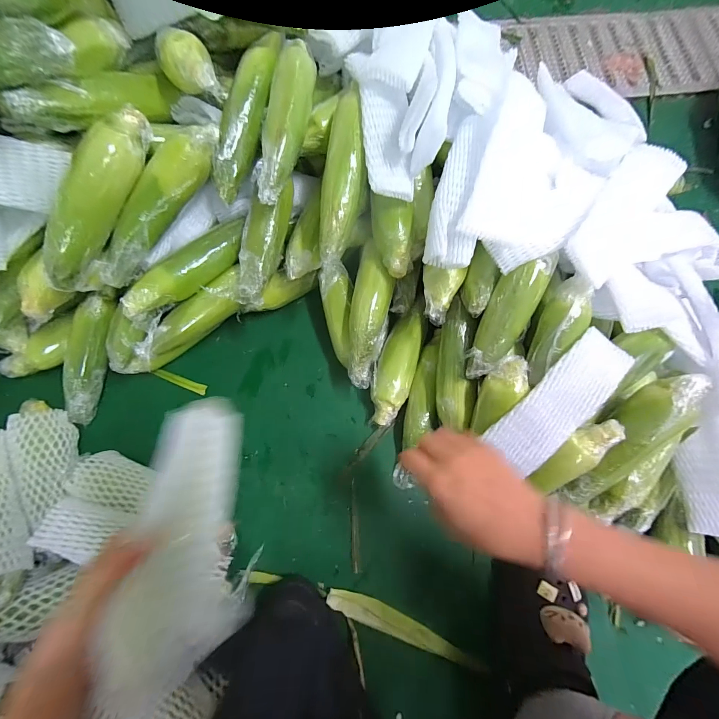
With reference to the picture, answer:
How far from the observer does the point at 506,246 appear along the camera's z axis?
408 mm

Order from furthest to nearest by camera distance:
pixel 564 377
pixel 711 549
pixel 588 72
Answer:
pixel 588 72 > pixel 711 549 > pixel 564 377

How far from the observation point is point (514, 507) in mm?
269

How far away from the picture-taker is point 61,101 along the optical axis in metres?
0.375

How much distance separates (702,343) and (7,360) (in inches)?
39.31

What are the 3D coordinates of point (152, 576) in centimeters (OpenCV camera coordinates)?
(-16.3, 17.1, 26.6)

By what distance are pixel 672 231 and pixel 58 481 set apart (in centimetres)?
90.8

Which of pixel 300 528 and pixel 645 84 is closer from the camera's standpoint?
pixel 300 528

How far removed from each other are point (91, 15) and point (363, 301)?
0.467 meters

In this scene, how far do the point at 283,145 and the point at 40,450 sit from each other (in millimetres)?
527

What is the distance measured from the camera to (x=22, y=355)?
0.523 metres

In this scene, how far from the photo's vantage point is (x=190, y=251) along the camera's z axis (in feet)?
1.587

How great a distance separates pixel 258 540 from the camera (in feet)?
1.624

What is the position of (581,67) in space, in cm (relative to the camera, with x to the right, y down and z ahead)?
(50.0, -65.8, 76.5)

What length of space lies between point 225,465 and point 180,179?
353 mm

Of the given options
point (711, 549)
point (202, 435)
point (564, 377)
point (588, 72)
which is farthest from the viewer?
point (588, 72)

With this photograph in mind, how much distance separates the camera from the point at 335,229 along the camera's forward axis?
434mm

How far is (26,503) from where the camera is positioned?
44.7 centimetres

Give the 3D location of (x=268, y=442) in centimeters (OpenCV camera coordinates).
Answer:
(-14.5, 13.3, 54.3)

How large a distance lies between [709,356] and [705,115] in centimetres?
67.7

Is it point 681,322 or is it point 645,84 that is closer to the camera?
point 681,322

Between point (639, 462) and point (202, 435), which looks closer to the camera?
point (202, 435)

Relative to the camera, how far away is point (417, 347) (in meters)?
0.539
